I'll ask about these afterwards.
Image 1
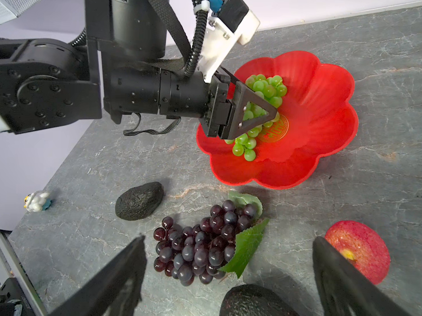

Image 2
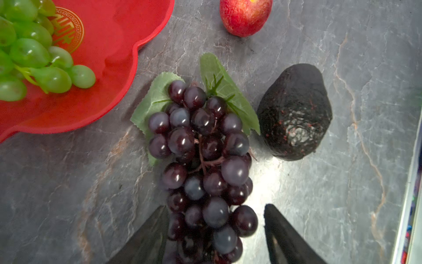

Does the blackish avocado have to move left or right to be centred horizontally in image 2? Left
